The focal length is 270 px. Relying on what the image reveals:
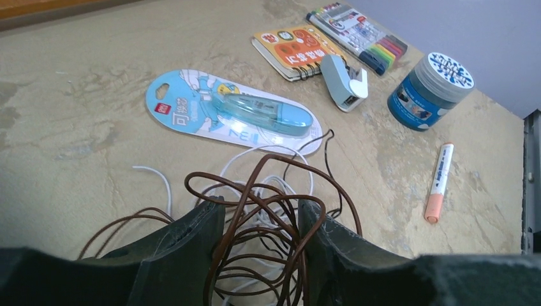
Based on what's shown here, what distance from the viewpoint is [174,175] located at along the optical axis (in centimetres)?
21.0

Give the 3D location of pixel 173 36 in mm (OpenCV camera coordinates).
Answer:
(-111, -131, 298)

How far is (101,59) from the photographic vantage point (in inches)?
9.88

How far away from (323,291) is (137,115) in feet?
0.69

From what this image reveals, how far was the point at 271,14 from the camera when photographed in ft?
1.27

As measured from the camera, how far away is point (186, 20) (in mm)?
321

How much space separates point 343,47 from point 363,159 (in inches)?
7.73

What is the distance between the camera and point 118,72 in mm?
248

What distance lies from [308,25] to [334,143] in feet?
0.65

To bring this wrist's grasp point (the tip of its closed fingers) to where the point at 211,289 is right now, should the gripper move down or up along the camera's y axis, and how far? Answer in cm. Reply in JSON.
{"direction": "down", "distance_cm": 3.2}

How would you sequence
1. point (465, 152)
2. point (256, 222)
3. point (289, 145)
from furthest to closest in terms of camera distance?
point (465, 152) > point (289, 145) > point (256, 222)

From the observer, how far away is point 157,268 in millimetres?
62

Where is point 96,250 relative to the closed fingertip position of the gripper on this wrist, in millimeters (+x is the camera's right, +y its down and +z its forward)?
(-102, 34, 19)

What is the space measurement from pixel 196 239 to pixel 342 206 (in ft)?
0.56

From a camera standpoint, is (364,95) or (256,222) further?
(364,95)

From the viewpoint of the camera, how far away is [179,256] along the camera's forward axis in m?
0.08

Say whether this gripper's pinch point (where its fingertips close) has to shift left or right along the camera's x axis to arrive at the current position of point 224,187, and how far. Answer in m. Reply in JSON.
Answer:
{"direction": "left", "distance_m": 0.031}

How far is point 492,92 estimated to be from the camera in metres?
0.47

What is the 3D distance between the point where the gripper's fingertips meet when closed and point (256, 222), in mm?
63

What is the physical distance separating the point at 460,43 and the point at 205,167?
48.5 centimetres

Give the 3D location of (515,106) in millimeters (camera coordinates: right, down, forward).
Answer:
(417, -85, 470)

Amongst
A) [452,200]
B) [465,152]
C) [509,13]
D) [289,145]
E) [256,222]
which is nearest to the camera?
[256,222]

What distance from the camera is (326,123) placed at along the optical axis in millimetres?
295

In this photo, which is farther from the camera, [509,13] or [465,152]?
[509,13]

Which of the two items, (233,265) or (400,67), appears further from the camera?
(400,67)

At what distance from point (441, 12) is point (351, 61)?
216 millimetres

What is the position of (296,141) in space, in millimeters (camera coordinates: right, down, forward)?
(21, -14, 263)
